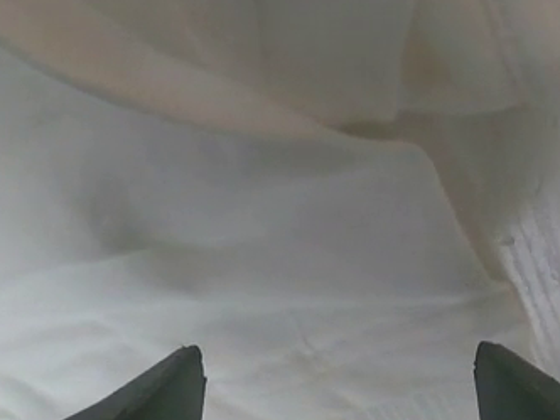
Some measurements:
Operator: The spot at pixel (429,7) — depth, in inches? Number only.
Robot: 4.7
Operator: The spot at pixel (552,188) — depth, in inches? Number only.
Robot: 5.2
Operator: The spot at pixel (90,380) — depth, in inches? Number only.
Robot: 7.6
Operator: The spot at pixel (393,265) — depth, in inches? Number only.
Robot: 5.9
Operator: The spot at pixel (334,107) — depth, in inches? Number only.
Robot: 5.2
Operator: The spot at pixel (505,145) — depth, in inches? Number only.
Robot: 5.1
